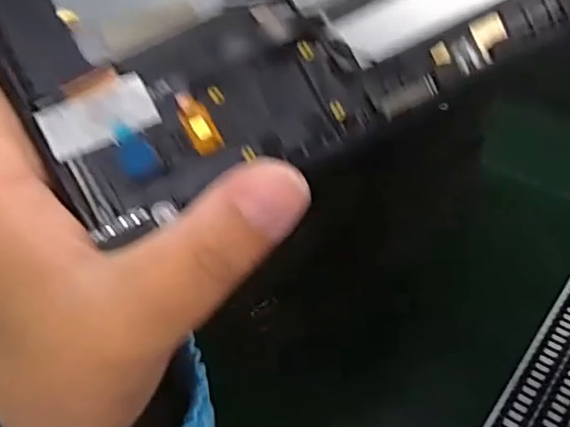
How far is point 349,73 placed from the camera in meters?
0.132

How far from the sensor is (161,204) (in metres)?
0.132

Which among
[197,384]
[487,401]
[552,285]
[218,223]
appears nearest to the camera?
[218,223]

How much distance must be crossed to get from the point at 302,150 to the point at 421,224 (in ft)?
0.968

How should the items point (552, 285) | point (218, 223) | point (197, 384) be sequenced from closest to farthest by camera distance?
point (218, 223), point (197, 384), point (552, 285)

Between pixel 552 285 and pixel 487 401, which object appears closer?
pixel 487 401

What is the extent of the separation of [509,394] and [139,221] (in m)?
0.308

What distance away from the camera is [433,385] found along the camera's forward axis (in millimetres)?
369

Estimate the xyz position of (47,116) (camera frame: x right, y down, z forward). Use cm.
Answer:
(-4.7, -1.9, 13.7)

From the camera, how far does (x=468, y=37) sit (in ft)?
0.430

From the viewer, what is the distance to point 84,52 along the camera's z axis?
0.139 m

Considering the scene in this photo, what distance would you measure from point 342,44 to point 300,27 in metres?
0.010

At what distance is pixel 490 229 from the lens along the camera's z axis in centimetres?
42.0

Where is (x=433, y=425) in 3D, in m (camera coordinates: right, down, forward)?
(0.094, 0.134, 0.350)

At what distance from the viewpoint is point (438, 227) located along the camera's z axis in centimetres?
41.4

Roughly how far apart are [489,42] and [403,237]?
285mm

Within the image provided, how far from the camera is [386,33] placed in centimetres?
13.2

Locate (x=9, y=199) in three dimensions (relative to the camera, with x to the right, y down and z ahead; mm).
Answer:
(-54, -2, 134)

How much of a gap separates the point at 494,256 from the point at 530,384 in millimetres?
98

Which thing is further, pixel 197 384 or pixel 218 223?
pixel 197 384

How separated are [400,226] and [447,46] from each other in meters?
0.286

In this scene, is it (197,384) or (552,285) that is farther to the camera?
(552,285)

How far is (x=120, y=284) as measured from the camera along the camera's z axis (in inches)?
5.08
